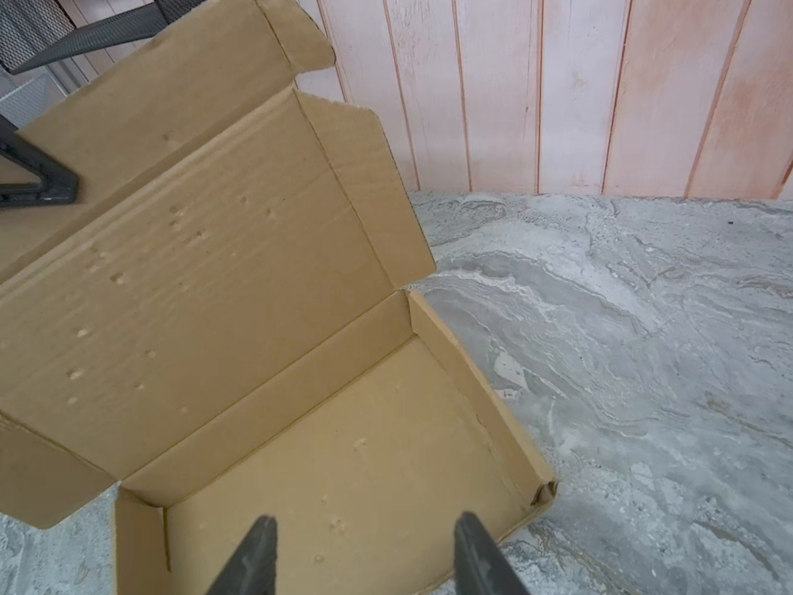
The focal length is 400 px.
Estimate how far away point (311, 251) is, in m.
0.274
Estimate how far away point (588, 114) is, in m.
0.384
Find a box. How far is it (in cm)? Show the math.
Pixel: (177, 337)
Edges: (5, 513), (419, 228)
Size in the image = √((419 − 5)² + (513 − 228)²) = 503 px
Actual size ≈ 33.0 cm
Depth = focal length × actual size / size in the image = 400 × 33.0 / 503 = 26.2 cm
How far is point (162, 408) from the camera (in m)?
0.295
